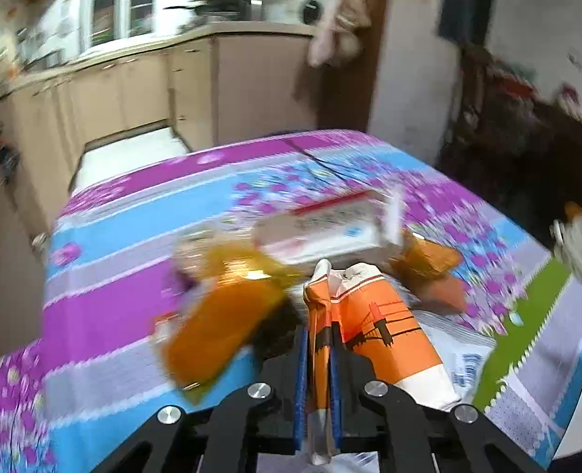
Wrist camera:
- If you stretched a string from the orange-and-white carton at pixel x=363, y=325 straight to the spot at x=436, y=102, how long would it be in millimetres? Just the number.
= 1594
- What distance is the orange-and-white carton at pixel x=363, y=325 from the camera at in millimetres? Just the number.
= 117
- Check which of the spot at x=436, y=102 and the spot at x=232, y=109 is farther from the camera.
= spot at x=436, y=102
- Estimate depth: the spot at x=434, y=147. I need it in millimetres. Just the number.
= 1519
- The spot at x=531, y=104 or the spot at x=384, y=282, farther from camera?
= spot at x=531, y=104
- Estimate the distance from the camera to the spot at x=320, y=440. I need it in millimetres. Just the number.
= 78
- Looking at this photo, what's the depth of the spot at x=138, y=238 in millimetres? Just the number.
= 273
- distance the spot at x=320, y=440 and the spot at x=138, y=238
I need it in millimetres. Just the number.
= 266
